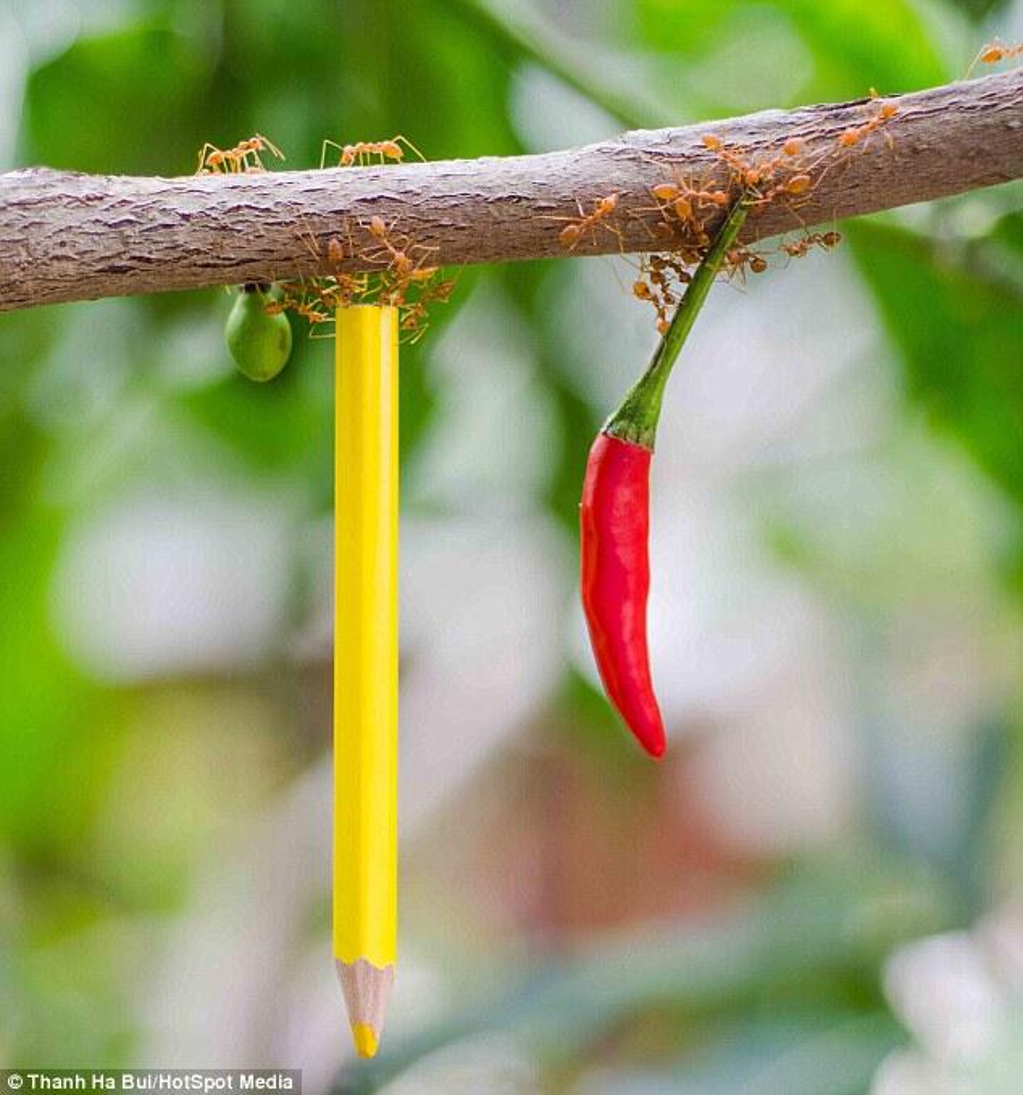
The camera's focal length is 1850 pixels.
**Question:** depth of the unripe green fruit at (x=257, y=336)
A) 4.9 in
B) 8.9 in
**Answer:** B)

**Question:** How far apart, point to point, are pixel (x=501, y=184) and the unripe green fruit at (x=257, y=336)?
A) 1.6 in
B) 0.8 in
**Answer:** A)

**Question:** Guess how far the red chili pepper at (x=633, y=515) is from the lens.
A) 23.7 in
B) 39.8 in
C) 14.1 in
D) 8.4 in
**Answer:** D)

